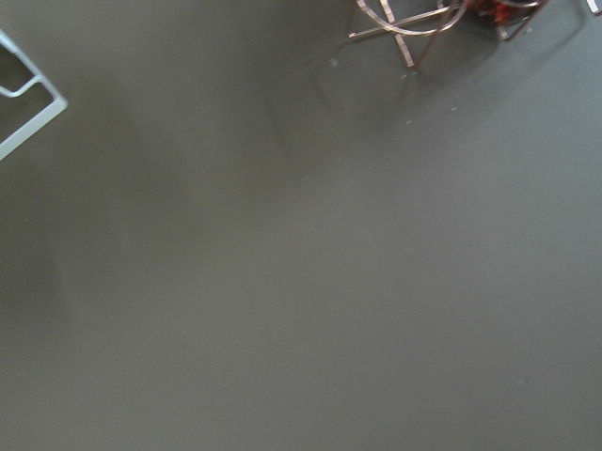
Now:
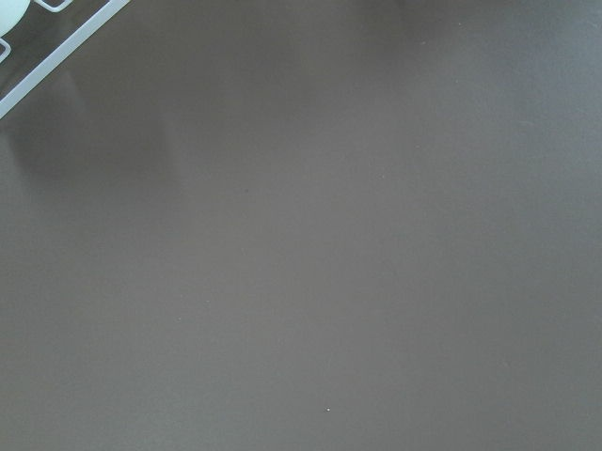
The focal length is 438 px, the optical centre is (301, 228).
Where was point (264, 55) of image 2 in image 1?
[138, 202]
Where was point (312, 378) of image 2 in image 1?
out of view
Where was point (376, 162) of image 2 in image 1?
[251, 301]
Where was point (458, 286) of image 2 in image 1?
[339, 427]
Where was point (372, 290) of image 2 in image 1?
[251, 437]
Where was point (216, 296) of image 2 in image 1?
out of view
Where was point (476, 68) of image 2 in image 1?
[343, 208]
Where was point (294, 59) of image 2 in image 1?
[168, 204]
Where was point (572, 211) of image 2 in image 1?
[446, 343]
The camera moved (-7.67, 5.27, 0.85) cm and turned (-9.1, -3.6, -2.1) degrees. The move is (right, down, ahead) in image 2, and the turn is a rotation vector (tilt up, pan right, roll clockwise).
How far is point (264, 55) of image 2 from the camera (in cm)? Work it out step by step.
Same point in image 1: (138, 202)
Lens distortion: small
With the camera's turn undone = (138, 202) rotated by (9.1, 3.6, 2.1) degrees = (168, 127)
Disparity in x = 168 − 264 = -96 px
Pixels from centre = 168 − 301 = -133 px
Depth = (focal length × move right − pixels from centre × move ahead) ÷ disparity = (438 × (-7.67) − (-133) × 0.85) ÷ (-96) = (-3359.46 − (-113.05)) ÷ (-96) = -3246.41 ÷ (-96) = 33.8 cm
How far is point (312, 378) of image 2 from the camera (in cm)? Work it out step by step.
Same point in image 1: out of view, so can't triangulate
Depth by eye ≈ 34.4 cm
